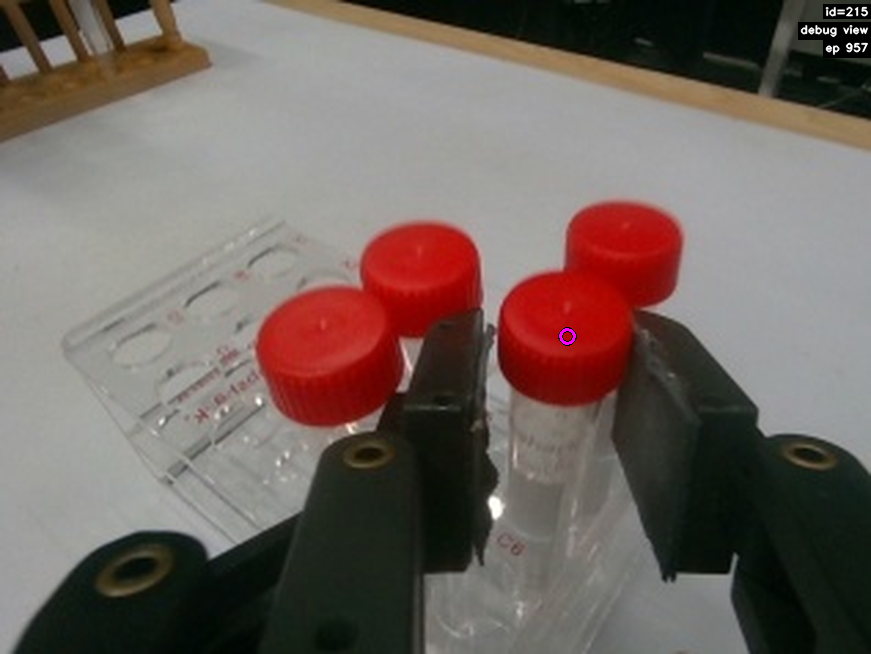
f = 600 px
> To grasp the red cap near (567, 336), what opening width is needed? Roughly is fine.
18 mm
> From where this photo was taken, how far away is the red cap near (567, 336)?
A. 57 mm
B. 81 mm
B.
